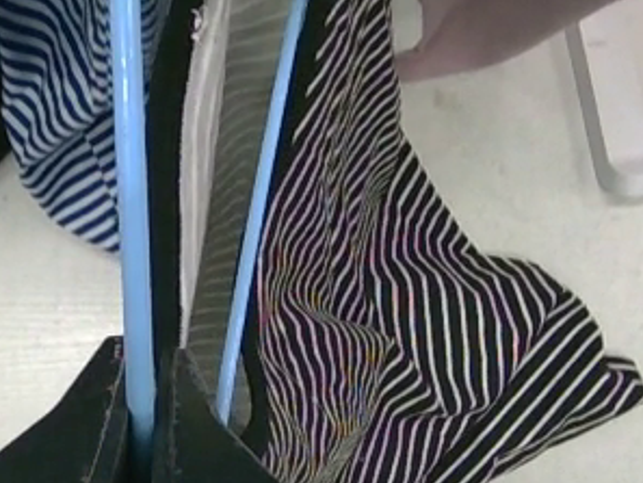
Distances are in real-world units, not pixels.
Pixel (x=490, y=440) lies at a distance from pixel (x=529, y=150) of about 18.6 centimetres.
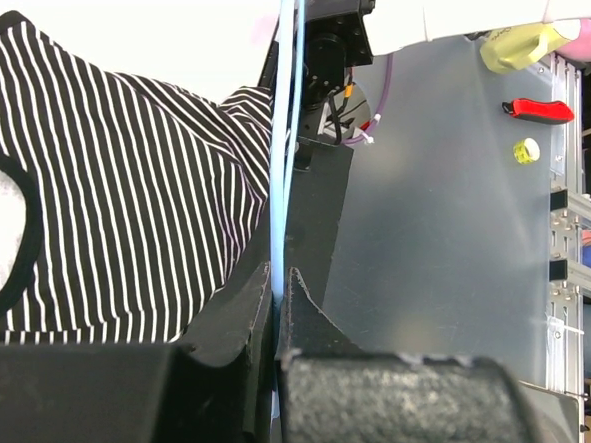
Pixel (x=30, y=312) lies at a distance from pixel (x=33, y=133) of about 13.7 centimetres.
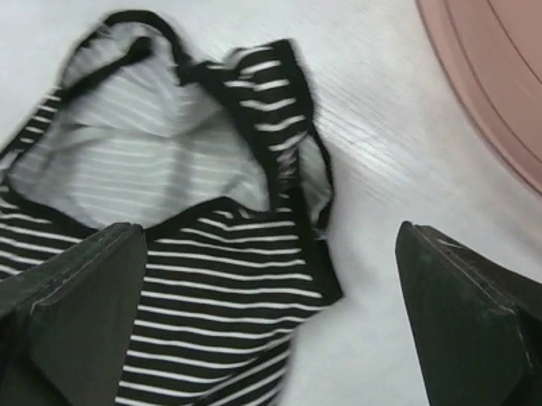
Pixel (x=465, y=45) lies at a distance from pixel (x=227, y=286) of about 20.2 centimetres.
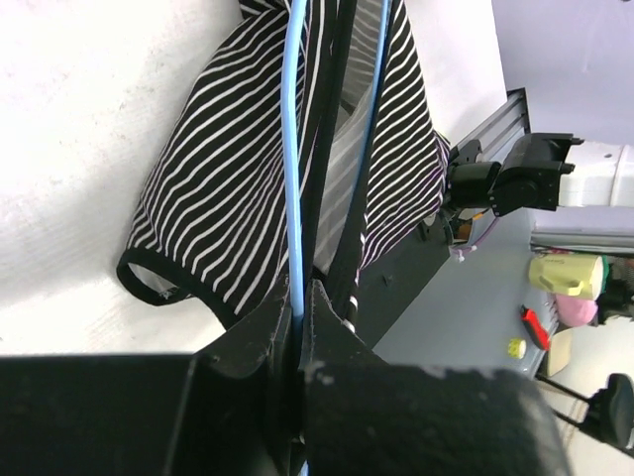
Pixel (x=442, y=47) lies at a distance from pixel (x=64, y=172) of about 47.9 centimetres.
